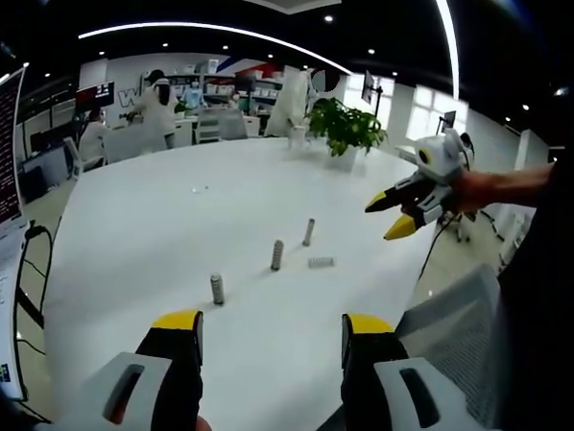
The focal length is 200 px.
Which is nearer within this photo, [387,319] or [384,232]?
[387,319]

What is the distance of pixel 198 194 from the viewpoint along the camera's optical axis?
539mm

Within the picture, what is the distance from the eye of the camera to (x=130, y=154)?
92.9cm

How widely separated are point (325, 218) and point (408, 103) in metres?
5.86

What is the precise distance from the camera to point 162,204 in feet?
1.53

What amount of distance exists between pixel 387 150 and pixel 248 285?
5.43 meters

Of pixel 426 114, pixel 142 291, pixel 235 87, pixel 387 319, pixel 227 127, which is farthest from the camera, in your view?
pixel 426 114

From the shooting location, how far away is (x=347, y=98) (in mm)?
5301

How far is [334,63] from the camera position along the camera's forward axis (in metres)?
4.67

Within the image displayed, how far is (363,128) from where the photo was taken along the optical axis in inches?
31.42

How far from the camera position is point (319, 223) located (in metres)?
0.49

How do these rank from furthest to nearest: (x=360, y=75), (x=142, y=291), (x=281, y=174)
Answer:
(x=360, y=75) → (x=281, y=174) → (x=142, y=291)

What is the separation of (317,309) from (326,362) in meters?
0.09

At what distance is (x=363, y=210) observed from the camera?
58.8cm

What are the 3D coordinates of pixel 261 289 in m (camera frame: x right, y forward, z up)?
(-0.039, 0.300, -0.115)

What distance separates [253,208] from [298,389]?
1.352 ft

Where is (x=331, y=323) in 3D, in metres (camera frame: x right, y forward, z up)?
(0.067, 0.261, -0.155)

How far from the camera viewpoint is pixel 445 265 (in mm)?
1685

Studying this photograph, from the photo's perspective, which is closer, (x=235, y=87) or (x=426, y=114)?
(x=235, y=87)

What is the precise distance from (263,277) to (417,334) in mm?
281

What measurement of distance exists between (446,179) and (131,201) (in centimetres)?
72.5

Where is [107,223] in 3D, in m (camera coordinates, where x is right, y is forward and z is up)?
(-0.447, 0.359, -0.015)

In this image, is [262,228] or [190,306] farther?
[262,228]
